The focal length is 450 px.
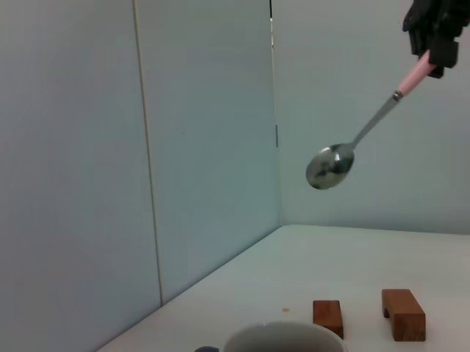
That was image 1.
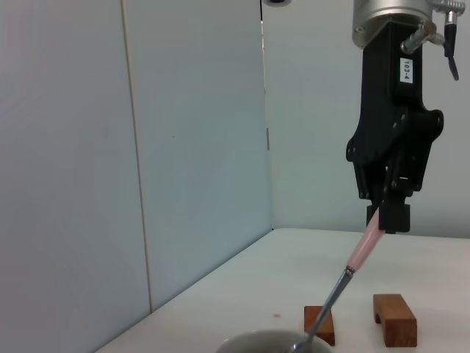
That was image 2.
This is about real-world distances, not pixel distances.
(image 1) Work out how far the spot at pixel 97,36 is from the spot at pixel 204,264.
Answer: 13.2 inches
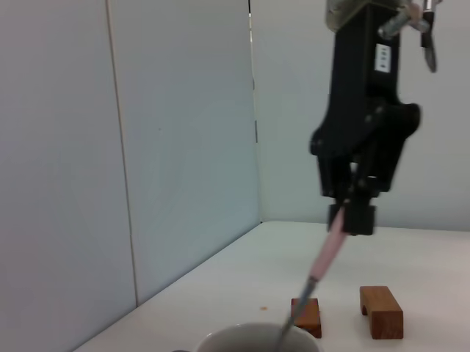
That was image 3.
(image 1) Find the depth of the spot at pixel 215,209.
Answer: 25.9 inches
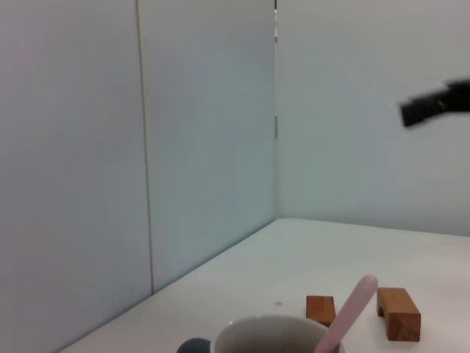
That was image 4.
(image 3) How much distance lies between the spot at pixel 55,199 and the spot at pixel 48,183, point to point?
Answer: 0.7 inches
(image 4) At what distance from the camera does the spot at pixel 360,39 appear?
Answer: 30.1 inches
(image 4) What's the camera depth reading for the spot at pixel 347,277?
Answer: 22.8 inches
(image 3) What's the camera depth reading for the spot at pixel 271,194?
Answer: 34.3 inches
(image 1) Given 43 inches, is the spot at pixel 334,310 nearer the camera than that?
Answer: Yes
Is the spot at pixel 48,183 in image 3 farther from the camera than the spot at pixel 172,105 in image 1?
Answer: No
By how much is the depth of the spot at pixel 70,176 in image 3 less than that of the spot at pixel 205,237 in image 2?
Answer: 8.3 inches
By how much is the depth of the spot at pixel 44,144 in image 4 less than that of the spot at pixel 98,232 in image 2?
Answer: 2.8 inches
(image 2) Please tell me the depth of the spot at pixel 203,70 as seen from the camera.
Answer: 25.4 inches
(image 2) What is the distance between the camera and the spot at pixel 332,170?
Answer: 32.5 inches
